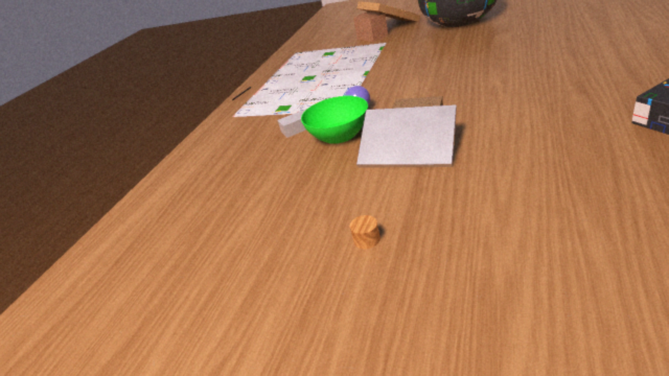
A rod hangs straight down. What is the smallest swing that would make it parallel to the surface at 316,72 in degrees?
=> about 90 degrees
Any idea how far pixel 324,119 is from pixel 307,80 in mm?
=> about 209 mm
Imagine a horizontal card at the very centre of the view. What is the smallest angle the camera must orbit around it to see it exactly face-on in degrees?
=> about 56 degrees
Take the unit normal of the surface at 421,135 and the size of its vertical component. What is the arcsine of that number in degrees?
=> about 63 degrees
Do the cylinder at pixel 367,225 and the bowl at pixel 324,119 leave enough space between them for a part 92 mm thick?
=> yes
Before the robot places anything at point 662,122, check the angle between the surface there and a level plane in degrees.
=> about 90 degrees
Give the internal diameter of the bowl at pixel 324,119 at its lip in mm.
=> about 92 mm
